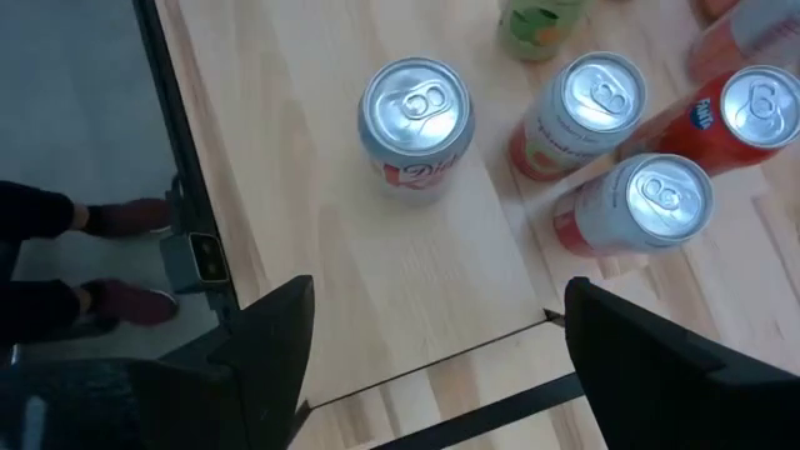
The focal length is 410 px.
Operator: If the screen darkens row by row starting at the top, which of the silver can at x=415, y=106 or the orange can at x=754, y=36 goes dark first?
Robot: the orange can
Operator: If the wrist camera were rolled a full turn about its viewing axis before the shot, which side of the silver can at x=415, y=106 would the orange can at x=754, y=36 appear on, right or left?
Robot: right
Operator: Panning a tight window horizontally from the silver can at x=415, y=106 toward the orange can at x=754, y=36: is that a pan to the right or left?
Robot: right
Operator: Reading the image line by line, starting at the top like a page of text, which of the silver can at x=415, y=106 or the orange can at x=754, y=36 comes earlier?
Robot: the orange can
